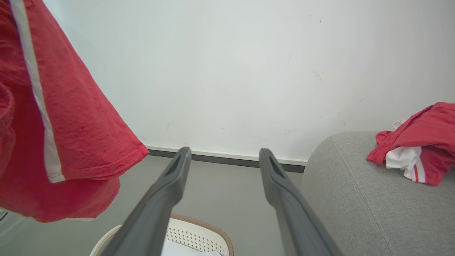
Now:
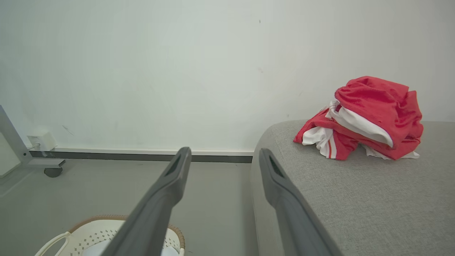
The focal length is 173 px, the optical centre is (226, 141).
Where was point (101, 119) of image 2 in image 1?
[155, 119]
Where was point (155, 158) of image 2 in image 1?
[200, 158]
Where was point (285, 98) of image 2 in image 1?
[344, 104]
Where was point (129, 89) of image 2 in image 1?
[183, 92]
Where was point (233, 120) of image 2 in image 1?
[282, 126]
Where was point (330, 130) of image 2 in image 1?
[418, 150]
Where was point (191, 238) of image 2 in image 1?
[233, 244]
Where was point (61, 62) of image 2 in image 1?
[125, 66]
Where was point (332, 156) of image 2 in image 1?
[420, 180]
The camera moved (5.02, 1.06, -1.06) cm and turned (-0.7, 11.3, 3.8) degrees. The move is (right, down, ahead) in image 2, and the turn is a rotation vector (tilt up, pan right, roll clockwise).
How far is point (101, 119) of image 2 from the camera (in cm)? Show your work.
Match in image 1: (155, 119)
Lens distortion: small
Without the rotation = (155, 119) rotated by (0.7, -11.3, -3.8) degrees = (109, 121)
Parallax in x = 109 − 101 = 8 px, too small to triangulate
Depth ≈ 76.6 cm
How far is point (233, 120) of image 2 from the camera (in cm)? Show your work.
Match in image 1: (282, 126)
Lens distortion: small
Without the rotation = (282, 126) rotated by (0.7, -11.3, -3.8) degrees = (245, 122)
Parallax in x = 245 − 233 = 12 px
Pixels from centre = 245 − 226 = 19 px
Depth = (focal length × move right − pixels from centre × move ahead) / parallax = (173 × 5.02 − 19 × (-1.06)) / 12 = (868.46 − (-20.14)) / 12 = 888.6 / 12 = 74.0 cm
